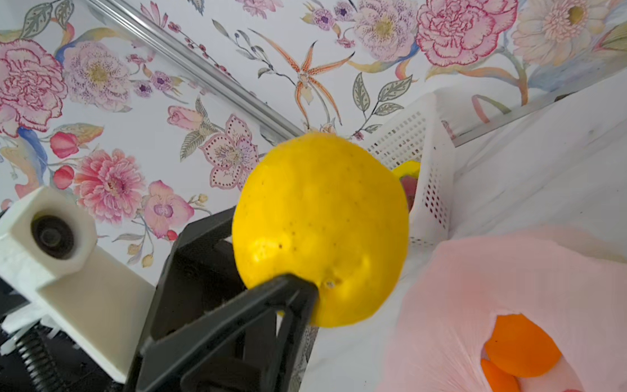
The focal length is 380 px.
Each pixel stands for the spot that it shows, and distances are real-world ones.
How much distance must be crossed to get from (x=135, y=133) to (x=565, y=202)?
0.737 metres

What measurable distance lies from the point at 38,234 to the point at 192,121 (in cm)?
71.2

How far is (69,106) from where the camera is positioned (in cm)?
71.7

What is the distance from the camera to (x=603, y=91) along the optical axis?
0.471 m

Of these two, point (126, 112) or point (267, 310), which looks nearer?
point (267, 310)

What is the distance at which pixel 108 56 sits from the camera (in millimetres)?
771

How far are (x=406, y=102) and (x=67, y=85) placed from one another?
2.065 feet

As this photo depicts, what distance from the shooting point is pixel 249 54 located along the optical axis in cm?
77.3

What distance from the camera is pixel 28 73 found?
697 mm

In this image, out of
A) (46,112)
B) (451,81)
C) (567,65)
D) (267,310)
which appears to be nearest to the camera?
(267,310)

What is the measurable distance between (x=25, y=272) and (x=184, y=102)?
73.8 centimetres

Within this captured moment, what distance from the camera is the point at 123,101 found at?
2.516 feet

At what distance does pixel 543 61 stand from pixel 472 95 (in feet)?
0.379

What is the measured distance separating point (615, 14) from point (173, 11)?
71.6cm

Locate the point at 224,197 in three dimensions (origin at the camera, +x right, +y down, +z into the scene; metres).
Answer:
(-0.192, 0.006, 0.823)

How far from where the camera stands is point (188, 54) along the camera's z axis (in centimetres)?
82.1

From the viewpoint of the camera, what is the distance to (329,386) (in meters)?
0.652

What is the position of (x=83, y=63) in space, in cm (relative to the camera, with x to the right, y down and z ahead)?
(-43.6, -23.1, 74.6)

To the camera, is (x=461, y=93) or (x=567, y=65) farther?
(x=461, y=93)

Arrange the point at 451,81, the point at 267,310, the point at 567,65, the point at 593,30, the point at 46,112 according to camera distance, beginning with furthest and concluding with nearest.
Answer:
the point at 46,112
the point at 451,81
the point at 567,65
the point at 593,30
the point at 267,310

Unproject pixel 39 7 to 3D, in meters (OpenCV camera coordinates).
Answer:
(-0.504, -0.321, 0.729)

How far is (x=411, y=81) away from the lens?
672 millimetres

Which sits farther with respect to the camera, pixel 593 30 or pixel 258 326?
pixel 593 30
